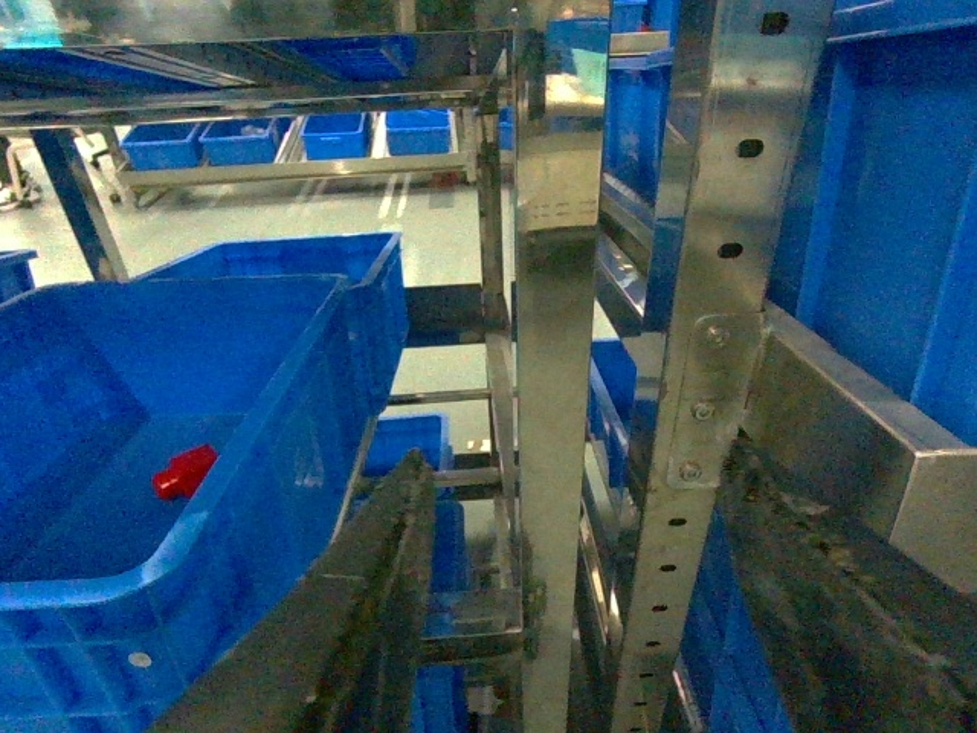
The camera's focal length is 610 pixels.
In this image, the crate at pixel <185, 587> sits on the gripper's left.
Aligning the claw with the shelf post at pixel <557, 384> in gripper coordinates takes 1.9 cm right and 9.0 cm down.
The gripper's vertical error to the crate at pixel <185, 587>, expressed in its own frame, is 15.2 cm down.
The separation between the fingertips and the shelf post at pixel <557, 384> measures 21.8 cm.
